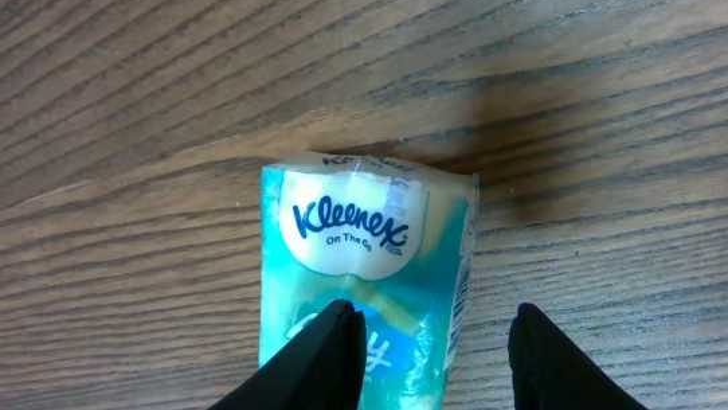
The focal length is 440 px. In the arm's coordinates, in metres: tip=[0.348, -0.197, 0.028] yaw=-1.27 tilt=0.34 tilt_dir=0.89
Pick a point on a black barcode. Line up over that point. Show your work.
Black barcode: at (466, 264)
Where the gripper would land: (431, 313)
Error right in the image ≈ 0.006 m
Error up in the image ≈ 0.007 m
Image right, in the arm's axes = (cos(yaw), sin(yaw)) = (cos(-1.27), sin(-1.27)) = (0.296, -0.955)
Image up, in the arm's axes = (-sin(yaw), cos(yaw)) = (0.955, 0.296)
Move = error right × image right + error up × image up = 0.006 × (0.296, -0.955) + 0.007 × (0.955, 0.296) = (0.008, -0.004) m
Goal = tip + move = (0.348, -0.197) + (0.008, -0.004) = (0.356, -0.201) m
Length of the move = √(0.008² + (-0.004)²) = 0.009 m
Lined up to begin with (within 0.02 m)? 0.009 < 0.02, so yes
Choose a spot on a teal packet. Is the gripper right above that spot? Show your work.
Teal packet: at (368, 217)
Where the gripper would land: (431, 313)
Error right in the image ≈ -0.015 m
Error up in the image ≈ 0.022 m
Image right, in the arm's axes = (cos(yaw), sin(yaw)) = (cos(-1.27), sin(-1.27)) = (0.296, -0.955)
Image up, in the arm's axes = (-sin(yaw), cos(yaw)) = (0.955, 0.296)
Move = error right × image right + error up × image up = -0.015 × (0.296, -0.955) + 0.022 × (0.955, 0.296) = (0.017, 0.021) m
Goal = tip + move = (0.348, -0.197) + (0.017, 0.021) = (0.365, -0.176) m
Length of the move = √(0.017² + 0.021²) = 0.027 m
Lined up (within 0.02 m)? 0.027 ≥ 0.02, so no
